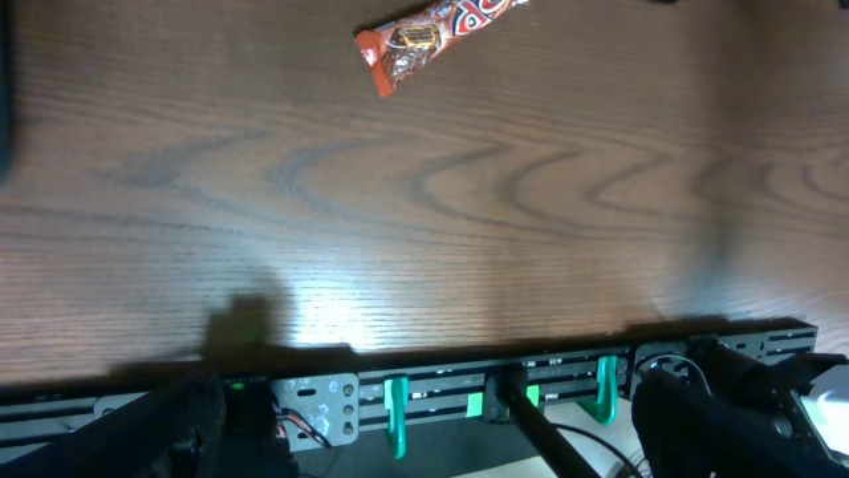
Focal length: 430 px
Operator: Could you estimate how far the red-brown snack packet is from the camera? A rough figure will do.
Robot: 0.35 m
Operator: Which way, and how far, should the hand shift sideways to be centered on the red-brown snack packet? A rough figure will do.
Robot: left: 0.02 m
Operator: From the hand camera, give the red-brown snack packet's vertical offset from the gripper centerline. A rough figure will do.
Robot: up: 0.06 m
